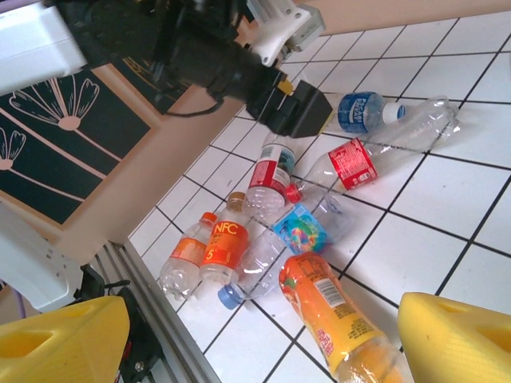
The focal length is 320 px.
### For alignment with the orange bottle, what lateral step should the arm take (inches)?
Right 3.0 inches.

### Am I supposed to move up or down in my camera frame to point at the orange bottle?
Down.

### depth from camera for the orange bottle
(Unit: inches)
11.9 inches.

